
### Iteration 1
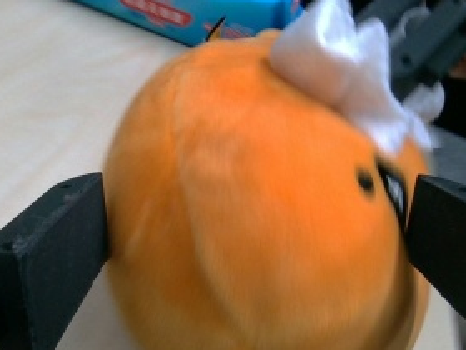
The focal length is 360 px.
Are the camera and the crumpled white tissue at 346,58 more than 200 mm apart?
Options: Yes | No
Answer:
No
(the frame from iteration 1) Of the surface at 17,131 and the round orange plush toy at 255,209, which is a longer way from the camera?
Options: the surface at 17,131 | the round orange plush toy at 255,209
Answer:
the surface at 17,131
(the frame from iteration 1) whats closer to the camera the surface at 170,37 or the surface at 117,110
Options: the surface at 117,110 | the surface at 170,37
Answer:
the surface at 117,110

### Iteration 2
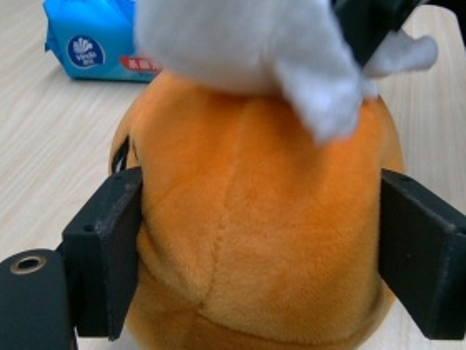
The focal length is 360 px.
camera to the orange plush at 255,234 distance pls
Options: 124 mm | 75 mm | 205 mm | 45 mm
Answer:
75 mm
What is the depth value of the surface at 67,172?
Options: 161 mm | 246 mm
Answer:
246 mm
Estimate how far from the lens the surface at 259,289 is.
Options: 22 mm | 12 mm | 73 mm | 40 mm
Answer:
73 mm
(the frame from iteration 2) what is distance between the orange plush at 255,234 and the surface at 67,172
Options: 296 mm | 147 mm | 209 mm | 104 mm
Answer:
209 mm

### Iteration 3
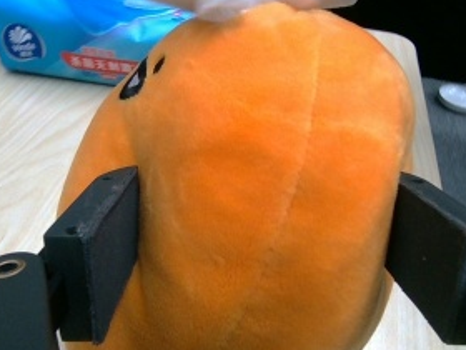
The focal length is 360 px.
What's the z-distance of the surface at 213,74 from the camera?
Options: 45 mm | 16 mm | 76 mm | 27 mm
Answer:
76 mm
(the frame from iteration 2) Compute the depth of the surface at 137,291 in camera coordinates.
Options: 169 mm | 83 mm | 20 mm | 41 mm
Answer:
83 mm
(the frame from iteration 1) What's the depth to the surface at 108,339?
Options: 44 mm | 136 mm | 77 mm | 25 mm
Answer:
136 mm
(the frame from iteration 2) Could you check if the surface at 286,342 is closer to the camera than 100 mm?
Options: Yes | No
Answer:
Yes
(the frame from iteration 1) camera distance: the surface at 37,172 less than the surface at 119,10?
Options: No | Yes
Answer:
Yes
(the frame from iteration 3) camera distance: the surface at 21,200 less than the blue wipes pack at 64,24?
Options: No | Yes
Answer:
Yes
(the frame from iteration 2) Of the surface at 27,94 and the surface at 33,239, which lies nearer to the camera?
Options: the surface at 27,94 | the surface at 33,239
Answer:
the surface at 33,239
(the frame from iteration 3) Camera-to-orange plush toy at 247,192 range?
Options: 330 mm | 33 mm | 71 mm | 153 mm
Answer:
71 mm
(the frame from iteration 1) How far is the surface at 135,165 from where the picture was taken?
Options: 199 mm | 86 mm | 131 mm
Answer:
86 mm
